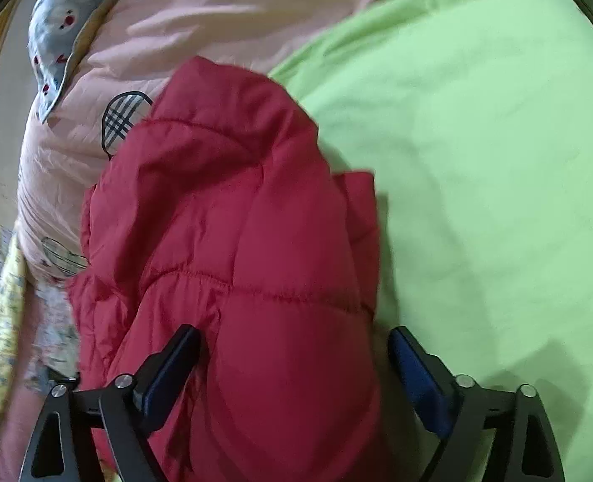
Prompt: Could you estimate how far the surface at (235,309) is from the camera?
Response: 4.0 inches

Prompt: Are the camera and the surface at (462,122) separated by more than 2.7 inches? Return a boolean.
Response: true

Prompt: Give the pixel coordinates of any sheet.
Response: (475,159)

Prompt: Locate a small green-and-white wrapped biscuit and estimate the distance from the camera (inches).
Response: small green-and-white wrapped biscuit not visible

